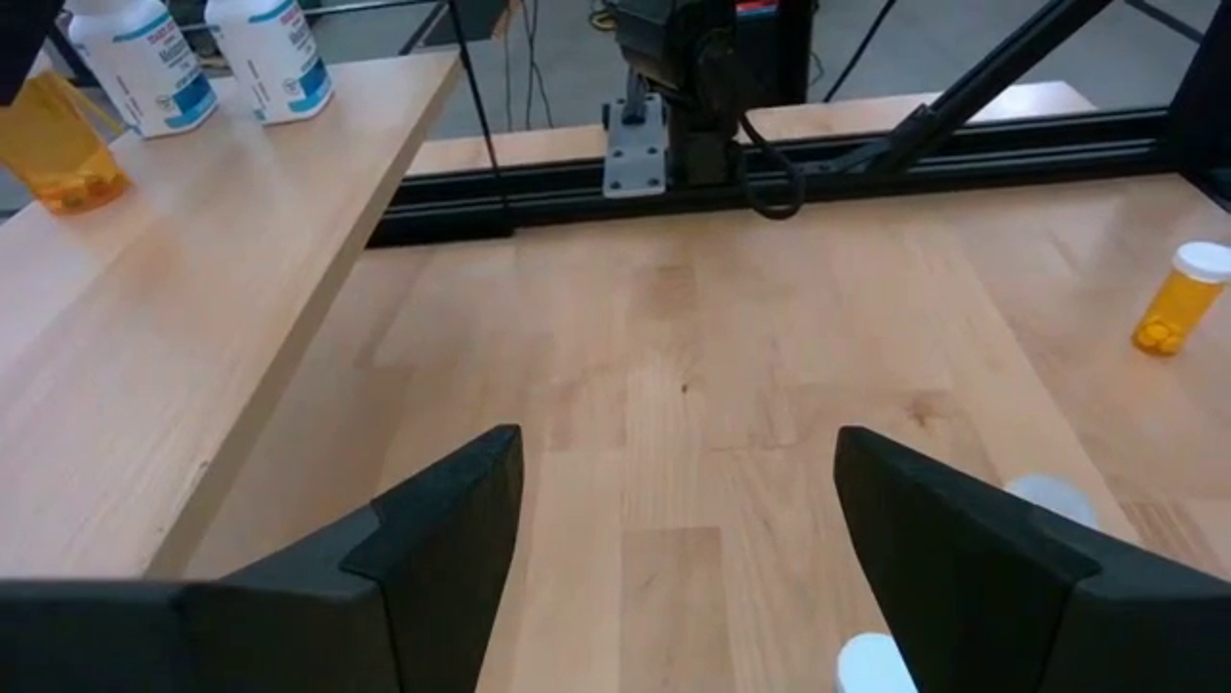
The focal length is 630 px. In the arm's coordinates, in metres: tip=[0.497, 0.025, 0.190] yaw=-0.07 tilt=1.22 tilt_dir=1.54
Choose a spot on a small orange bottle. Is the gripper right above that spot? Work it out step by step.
Small orange bottle: at (52, 151)
Going straight down, the gripper lands: below the picture
Error right in the picture ≈ -0.278 m
Error up in the picture ≈ 0.210 m
Picture right, in the arm's axes = (cos(yaw), sin(yaw)) = (cos(-0.07), sin(-0.07)) = (0.998, -0.070)
Picture up, in the arm's axes = (-sin(yaw), cos(yaw)) = (0.070, 0.998)
Move = error right × picture right + error up × picture up = -0.278 × (0.998, -0.070) + 0.210 × (0.070, 0.998) = (-0.263, 0.229) m
New position = tip + move = (0.497, 0.025) + (-0.263, 0.229) = (0.234, 0.254) m
Length of the move = √((-0.263)² + 0.229²) = 0.349 m
Lined up (within 0.02 m)? 0.349 ≥ 0.02, so no
